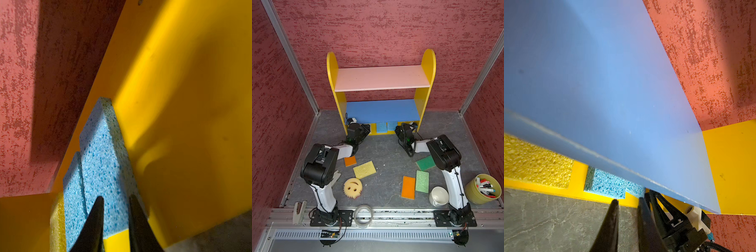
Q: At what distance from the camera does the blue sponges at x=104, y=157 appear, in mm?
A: ~128 mm
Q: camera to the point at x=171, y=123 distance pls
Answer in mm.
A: ~93 mm
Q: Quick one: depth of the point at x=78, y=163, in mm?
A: ~185 mm
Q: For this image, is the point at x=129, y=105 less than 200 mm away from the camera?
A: Yes
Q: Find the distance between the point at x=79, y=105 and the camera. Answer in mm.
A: ~324 mm
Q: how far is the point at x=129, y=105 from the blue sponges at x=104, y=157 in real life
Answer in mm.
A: ~50 mm
